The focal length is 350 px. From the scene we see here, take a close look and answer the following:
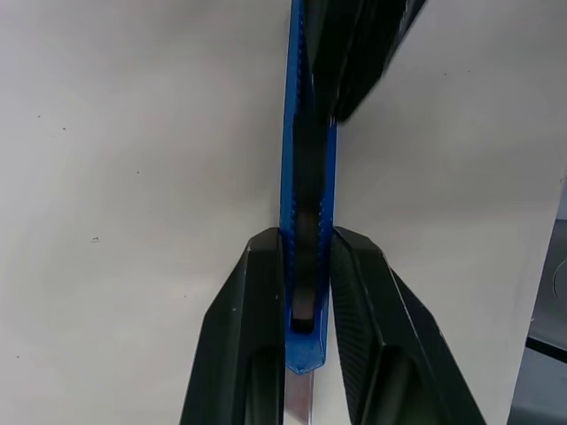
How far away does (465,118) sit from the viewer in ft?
0.324

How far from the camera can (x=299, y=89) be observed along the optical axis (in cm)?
9.1

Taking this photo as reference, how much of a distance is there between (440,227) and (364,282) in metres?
0.046

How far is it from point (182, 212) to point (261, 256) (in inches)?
1.53

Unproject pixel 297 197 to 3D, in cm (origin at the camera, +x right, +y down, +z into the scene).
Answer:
(0.3, -0.4, 9.1)

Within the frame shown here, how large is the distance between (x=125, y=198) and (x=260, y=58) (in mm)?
58

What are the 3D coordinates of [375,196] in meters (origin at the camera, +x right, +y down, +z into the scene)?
(0.027, -0.005, 0.102)

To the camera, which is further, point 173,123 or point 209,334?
point 173,123

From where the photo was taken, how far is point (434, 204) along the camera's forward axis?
3.99 inches

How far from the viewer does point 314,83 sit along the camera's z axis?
0.077 m

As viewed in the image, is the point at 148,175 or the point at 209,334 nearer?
the point at 209,334

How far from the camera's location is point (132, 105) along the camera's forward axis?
10.2 cm

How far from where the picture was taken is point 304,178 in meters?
0.090

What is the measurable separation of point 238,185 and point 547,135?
9.0cm

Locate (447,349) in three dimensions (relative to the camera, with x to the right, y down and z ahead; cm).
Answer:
(2.9, 2.4, 6.1)

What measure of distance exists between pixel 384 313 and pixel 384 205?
4.5 cm

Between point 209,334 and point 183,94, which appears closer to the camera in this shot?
point 209,334

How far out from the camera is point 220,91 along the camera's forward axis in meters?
0.100

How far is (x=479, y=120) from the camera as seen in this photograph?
0.324 feet

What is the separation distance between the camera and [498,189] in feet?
0.330

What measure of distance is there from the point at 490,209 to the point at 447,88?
1.46 inches
